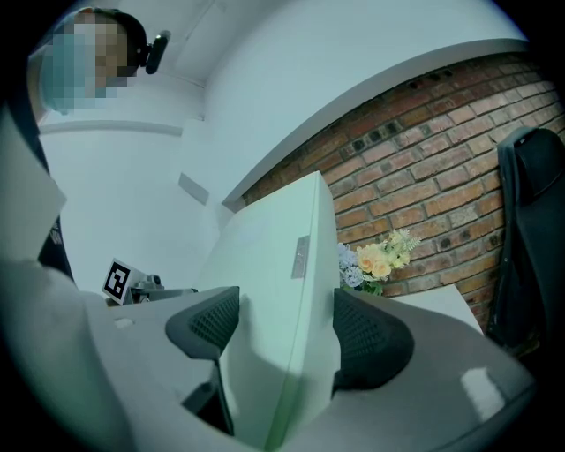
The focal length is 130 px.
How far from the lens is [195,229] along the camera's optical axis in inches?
28.66

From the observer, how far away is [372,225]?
1.341 ft

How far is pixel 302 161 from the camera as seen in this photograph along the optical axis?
558 millimetres

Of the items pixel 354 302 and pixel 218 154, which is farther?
pixel 218 154

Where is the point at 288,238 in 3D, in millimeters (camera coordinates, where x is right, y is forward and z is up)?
(3, 109, -13)

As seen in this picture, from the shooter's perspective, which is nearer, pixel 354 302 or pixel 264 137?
pixel 354 302

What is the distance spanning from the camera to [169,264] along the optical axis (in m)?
0.572

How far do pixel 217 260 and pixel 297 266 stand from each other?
0.371 feet

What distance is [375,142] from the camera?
14.31 inches

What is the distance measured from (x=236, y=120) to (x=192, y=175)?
416 millimetres

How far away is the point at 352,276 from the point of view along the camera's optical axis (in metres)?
0.261

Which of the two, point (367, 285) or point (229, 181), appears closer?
point (367, 285)

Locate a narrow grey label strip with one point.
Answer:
[300,257]

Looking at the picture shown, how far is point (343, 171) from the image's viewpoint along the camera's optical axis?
0.452 meters

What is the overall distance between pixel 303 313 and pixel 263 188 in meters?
0.722

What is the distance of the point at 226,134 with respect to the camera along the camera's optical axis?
0.668m

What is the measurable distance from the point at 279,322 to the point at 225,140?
89.1 centimetres

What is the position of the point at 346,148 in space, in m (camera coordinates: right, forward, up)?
(0.228, 0.431, 0.278)
